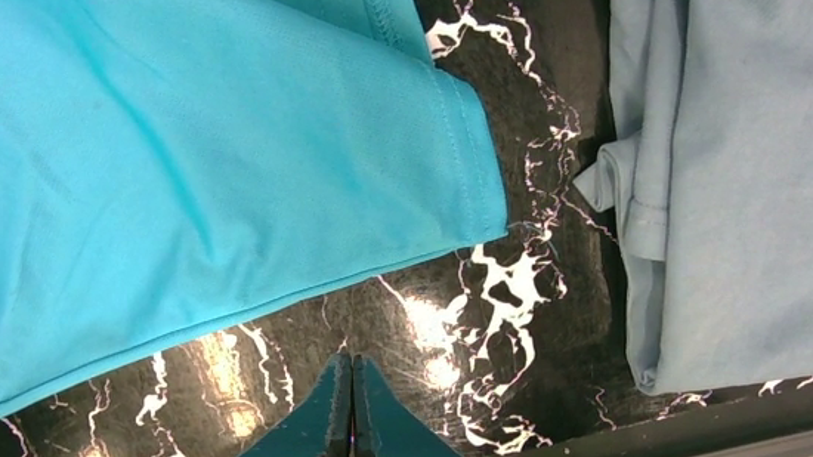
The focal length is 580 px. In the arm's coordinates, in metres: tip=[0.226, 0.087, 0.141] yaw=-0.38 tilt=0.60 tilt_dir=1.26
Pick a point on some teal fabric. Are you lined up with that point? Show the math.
Teal fabric: at (155, 139)
Where the gripper would land, going straight down: (367, 266)
Error right in the image ≈ -0.092 m
Error up in the image ≈ 0.057 m
Image right, in the arm's axes = (cos(yaw), sin(yaw)) = (cos(-0.38), sin(-0.38)) = (0.929, -0.371)
Image up, in the arm's axes = (-sin(yaw), cos(yaw)) = (0.371, 0.929)
Move = error right × image right + error up × image up = -0.092 × (0.929, -0.371) + 0.057 × (0.371, 0.929) = (-0.064, 0.087) m
Target = tip + move = (0.226, 0.087) + (-0.064, 0.087) = (0.162, 0.174) m
Length of the move = √((-0.064)² + 0.087²) = 0.108 m
Lined up (within 0.02 m)? 0.108 ≥ 0.02, so no
